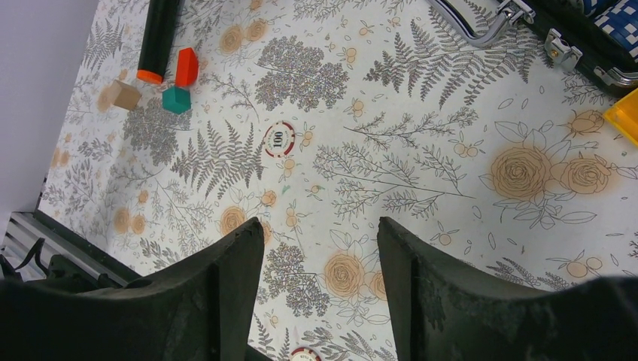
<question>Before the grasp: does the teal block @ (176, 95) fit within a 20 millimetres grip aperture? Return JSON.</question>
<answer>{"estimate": false}</answer>
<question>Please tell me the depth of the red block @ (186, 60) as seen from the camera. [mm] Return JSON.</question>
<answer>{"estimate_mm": 433}</answer>
